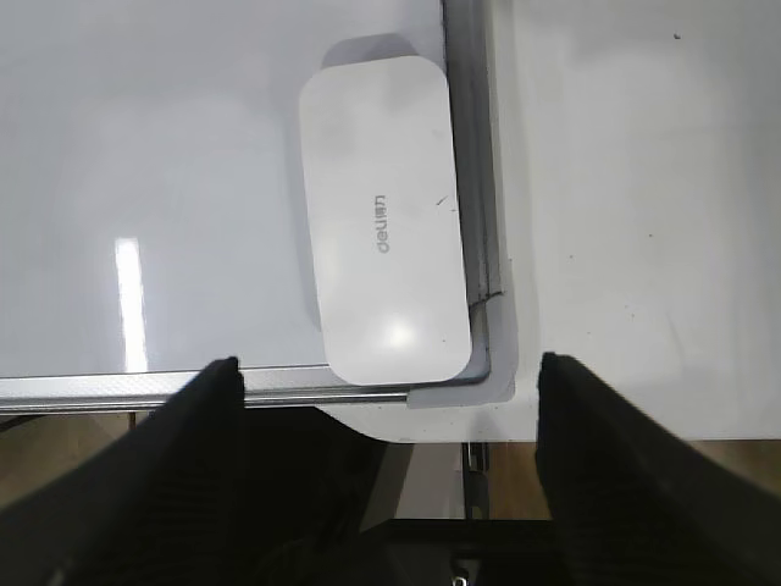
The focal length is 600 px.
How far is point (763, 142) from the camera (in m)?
0.25
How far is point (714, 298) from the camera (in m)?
0.26
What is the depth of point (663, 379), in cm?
26.8
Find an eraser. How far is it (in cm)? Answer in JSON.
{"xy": [387, 220], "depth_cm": 23.5}
